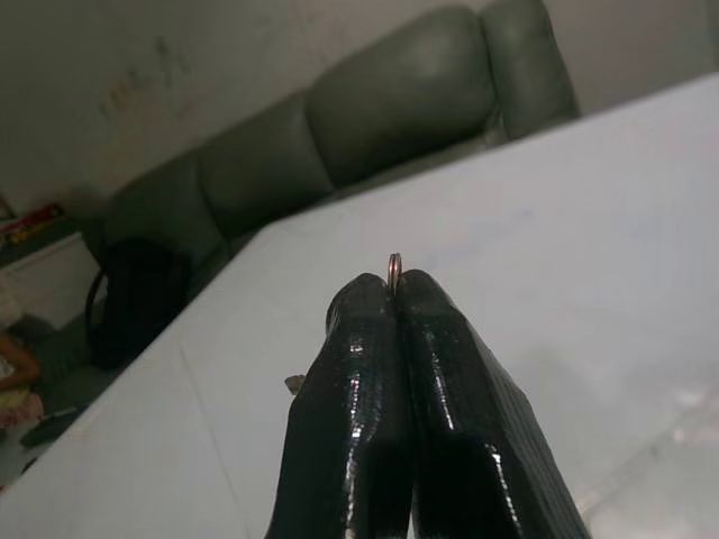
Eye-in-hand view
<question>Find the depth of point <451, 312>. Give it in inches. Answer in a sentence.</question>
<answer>The depth of point <451, 312> is 3 in.</answer>
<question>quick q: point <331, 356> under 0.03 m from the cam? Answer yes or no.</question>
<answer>No</answer>
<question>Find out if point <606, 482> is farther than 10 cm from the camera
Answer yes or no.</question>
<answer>Yes</answer>
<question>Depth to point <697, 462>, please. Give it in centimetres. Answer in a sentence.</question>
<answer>The camera sees point <697, 462> at a depth of 17 cm.</answer>
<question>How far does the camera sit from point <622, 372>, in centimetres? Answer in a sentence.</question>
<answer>From the viewpoint of this photo, point <622, 372> is 22 cm away.</answer>
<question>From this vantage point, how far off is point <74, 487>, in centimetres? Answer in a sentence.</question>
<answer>In camera coordinates, point <74, 487> has a depth of 35 cm.</answer>
